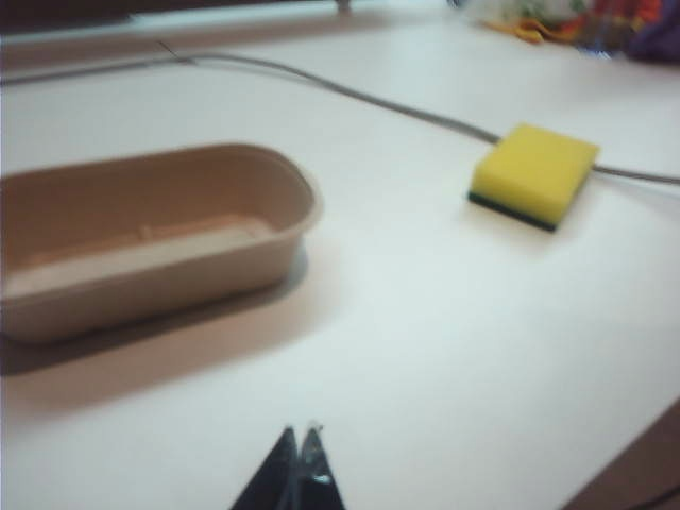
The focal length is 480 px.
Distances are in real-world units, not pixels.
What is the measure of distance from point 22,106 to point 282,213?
295mm

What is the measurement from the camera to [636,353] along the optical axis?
260 mm

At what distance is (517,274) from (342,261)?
0.110 metres

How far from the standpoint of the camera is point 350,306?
270 millimetres

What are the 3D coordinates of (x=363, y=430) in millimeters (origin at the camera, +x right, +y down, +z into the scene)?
(7, 77, 212)

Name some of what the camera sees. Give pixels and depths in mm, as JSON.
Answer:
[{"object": "sponge", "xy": [533, 171], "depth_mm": 350}, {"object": "box", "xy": [150, 239], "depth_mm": 297}]

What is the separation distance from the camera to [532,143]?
0.382 meters

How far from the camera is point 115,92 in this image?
462 mm

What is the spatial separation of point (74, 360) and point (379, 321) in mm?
151

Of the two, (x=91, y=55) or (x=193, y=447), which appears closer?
(x=193, y=447)

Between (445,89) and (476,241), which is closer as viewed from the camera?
(476,241)

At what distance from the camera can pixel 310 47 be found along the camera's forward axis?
608 millimetres

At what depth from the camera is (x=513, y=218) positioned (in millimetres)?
350

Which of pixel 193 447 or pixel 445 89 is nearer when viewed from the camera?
pixel 193 447

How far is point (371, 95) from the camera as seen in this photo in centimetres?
50.4

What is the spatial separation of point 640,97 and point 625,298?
0.380 meters

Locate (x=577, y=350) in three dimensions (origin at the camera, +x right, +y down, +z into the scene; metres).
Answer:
(0.121, 0.050, 0.258)

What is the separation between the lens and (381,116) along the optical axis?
469mm
